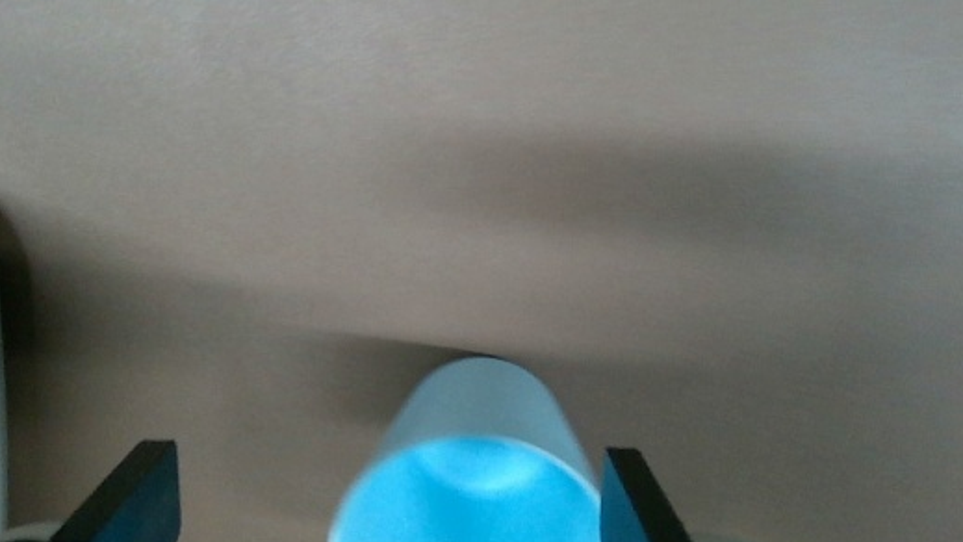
From the fingertips, the distance to the sky-blue cup seen at (490,531) comes to 10.3 centimetres.
